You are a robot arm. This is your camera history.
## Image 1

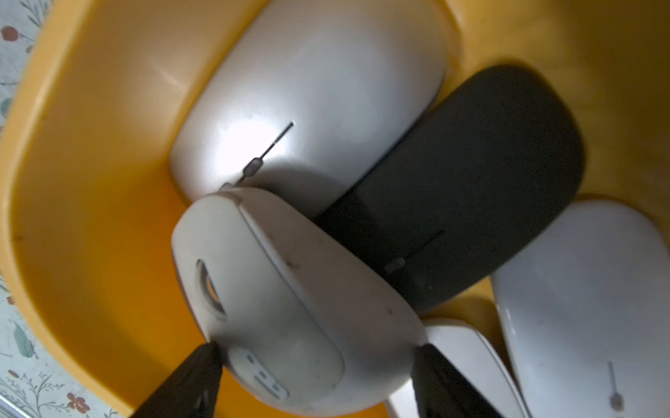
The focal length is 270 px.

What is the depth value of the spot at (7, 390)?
198 mm.

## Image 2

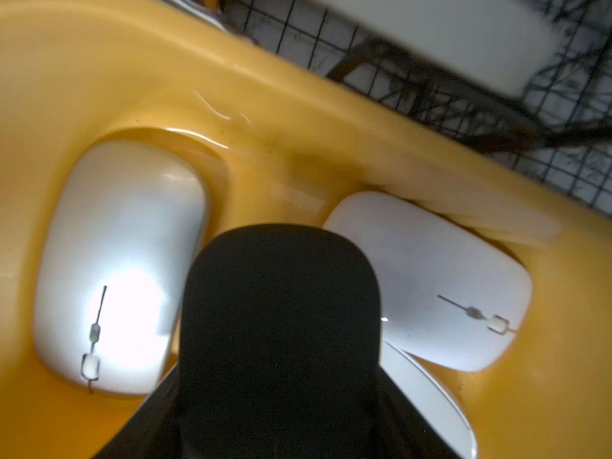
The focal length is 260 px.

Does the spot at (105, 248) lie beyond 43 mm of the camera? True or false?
True.

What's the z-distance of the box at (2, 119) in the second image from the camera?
59 mm.

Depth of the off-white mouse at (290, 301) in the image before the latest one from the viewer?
79 mm.

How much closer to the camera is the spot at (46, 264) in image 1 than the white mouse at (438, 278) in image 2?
50 mm.

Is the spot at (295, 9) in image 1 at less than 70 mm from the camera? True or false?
False.

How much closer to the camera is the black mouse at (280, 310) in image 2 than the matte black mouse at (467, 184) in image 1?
26 mm.

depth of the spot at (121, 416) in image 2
112 mm.

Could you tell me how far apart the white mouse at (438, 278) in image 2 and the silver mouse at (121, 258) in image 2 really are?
129 mm.

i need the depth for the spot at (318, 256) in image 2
73 mm.

